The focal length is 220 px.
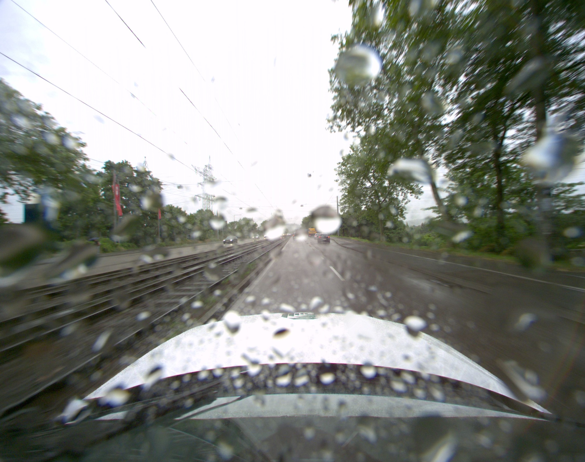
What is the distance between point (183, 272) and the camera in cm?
1045

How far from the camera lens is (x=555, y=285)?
530 centimetres

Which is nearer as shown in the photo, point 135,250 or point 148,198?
point 135,250

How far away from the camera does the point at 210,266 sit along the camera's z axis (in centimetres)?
1161

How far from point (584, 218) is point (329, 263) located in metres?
13.4

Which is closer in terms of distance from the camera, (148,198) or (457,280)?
(457,280)

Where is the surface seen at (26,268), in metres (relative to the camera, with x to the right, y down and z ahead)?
(-17.95, 2.56, 14.56)

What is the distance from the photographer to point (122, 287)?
7793 millimetres

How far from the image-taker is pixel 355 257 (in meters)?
13.8

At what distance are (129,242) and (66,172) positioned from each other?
22906 millimetres

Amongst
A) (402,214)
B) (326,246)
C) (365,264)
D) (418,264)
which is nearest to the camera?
(418,264)

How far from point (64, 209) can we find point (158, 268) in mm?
30461

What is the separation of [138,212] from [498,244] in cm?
4474

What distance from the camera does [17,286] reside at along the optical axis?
26.6 ft

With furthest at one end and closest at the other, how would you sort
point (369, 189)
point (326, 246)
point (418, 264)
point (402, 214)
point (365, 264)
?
point (326, 246) → point (402, 214) → point (369, 189) → point (365, 264) → point (418, 264)

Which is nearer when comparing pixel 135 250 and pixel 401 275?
pixel 401 275

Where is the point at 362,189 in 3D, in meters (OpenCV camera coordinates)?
(6.87, -4.11, 22.73)

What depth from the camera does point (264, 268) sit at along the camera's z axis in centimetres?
981

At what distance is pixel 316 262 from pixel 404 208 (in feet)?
57.1

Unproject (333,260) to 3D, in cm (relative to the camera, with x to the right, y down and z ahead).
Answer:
(215, 178, 1284)

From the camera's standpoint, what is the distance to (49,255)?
2053 cm

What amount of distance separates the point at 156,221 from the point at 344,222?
117 ft

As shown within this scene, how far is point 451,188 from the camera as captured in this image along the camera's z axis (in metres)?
31.6
